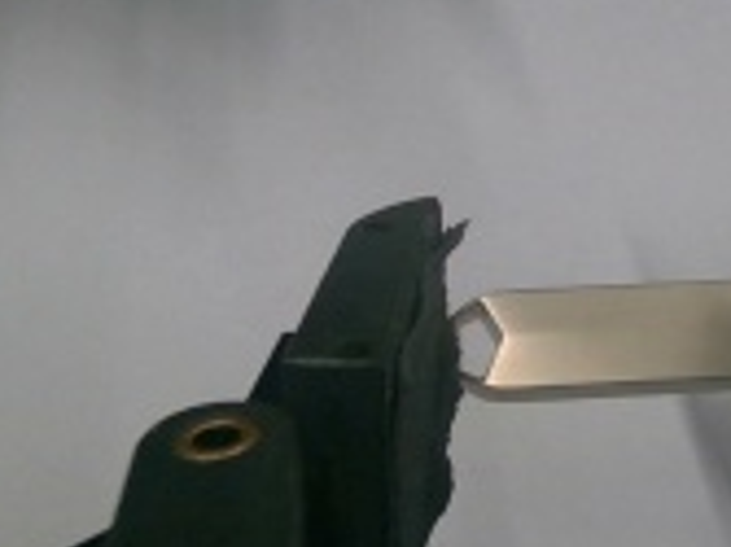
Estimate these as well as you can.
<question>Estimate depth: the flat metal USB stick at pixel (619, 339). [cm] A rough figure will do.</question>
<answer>9 cm</answer>
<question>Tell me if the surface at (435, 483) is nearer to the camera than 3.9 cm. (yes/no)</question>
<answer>no</answer>
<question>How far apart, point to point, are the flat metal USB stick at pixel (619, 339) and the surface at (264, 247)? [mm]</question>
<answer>131 mm</answer>
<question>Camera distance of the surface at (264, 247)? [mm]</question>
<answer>210 mm</answer>
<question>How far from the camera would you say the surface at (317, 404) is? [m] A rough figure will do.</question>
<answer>0.07 m</answer>
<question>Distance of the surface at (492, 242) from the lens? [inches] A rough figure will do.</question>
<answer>9 in</answer>
